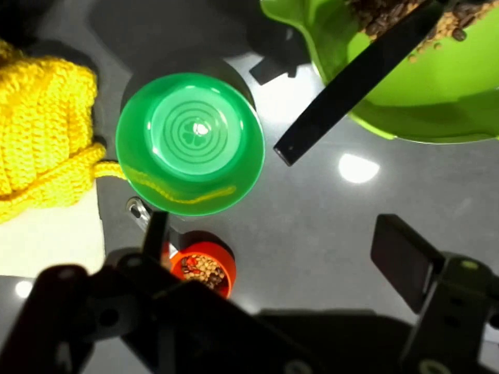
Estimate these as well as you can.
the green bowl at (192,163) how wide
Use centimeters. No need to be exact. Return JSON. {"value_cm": 12}
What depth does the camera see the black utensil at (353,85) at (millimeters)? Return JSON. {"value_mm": 227}
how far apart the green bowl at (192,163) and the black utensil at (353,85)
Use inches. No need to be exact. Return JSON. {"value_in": 7}
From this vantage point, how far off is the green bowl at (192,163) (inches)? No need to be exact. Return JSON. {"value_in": 14}
